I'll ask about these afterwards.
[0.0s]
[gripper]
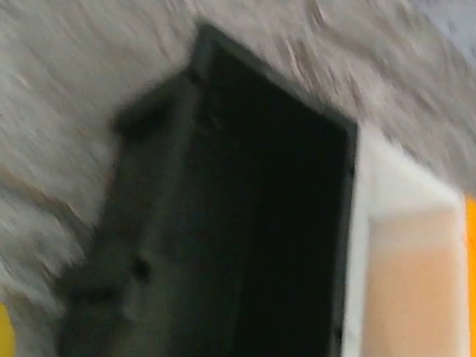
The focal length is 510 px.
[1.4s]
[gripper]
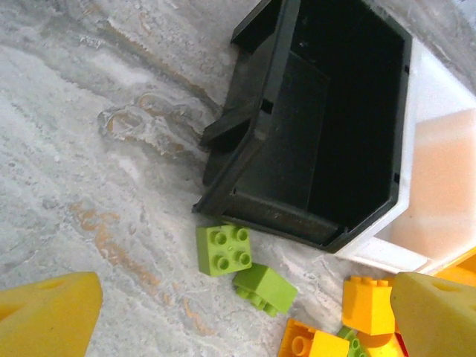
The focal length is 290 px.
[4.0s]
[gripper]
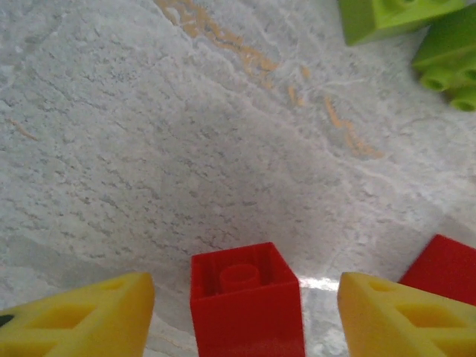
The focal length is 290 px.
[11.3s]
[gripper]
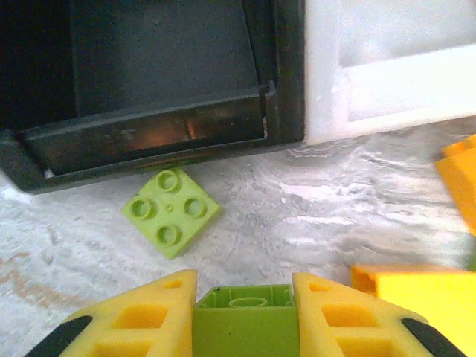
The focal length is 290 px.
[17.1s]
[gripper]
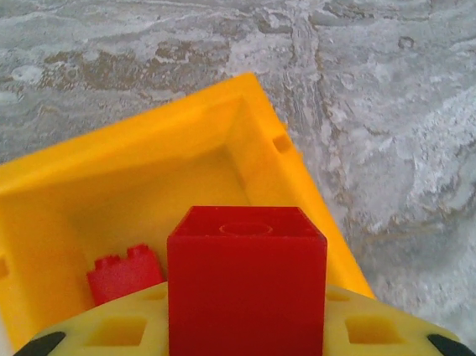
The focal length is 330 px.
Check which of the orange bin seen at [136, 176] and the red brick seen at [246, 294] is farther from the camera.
The orange bin
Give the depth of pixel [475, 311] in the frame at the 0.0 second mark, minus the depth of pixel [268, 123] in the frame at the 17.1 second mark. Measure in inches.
8.0 inches
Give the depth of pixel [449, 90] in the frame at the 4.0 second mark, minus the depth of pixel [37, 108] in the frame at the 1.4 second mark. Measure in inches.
-2.1 inches
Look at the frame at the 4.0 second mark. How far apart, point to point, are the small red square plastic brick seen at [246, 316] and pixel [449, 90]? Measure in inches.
About 4.4 inches
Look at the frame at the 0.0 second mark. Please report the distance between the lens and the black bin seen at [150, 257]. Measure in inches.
About 7.8 inches
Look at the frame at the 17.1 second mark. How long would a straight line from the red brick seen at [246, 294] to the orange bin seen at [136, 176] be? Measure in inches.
About 5.1 inches
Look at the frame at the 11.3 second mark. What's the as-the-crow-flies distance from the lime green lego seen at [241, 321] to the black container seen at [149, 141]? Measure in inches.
About 3.0 inches
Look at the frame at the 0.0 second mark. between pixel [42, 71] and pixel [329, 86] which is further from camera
Pixel [329, 86]
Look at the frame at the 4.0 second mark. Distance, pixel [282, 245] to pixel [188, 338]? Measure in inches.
About 2.1 inches
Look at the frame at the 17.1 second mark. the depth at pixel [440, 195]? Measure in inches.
About 9.0 inches
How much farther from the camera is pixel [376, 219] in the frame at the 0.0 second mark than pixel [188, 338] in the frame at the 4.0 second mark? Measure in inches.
11.3 inches
